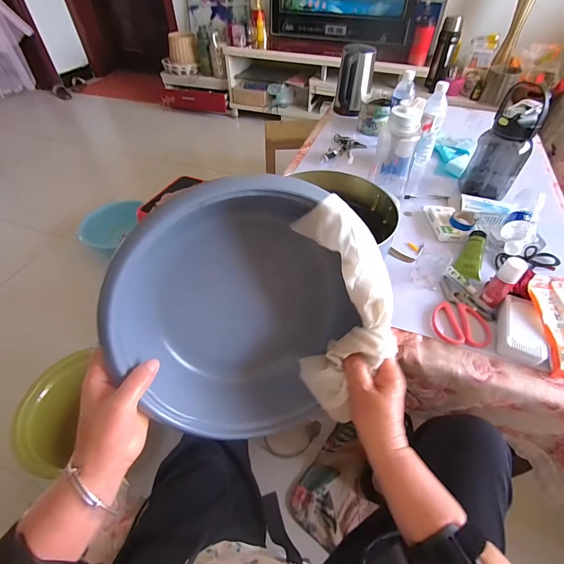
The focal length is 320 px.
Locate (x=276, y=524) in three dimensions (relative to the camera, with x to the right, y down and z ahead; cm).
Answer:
(-0.7, 34.1, 44.6)

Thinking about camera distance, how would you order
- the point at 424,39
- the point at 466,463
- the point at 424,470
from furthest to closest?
the point at 424,39
the point at 466,463
the point at 424,470

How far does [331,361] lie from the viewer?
368 millimetres

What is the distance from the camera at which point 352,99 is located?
125.6 cm

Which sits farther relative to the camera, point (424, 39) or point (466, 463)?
point (424, 39)

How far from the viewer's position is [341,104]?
4.153 ft

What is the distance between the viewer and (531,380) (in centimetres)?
53.8

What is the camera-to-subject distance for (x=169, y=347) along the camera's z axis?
0.364m

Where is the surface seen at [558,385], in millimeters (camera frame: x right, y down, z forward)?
(464, 173, 532)

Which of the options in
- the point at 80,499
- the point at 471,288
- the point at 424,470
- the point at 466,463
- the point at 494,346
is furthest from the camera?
the point at 471,288

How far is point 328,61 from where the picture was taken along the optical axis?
2.102m

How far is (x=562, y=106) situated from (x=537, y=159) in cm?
115.3

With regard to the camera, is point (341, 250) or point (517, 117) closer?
point (341, 250)

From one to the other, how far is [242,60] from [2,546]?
2755mm

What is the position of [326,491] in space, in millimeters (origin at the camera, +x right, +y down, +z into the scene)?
(113, 535, 812)

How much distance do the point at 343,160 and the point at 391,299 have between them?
86.8 centimetres

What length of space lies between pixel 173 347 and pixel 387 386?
0.245m

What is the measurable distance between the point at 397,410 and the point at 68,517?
0.321 meters

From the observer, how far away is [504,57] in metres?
1.939

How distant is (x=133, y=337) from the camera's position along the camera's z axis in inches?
12.55

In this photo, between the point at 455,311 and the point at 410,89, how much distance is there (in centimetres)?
74.5

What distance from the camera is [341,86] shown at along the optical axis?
1207 millimetres

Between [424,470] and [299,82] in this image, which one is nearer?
[424,470]
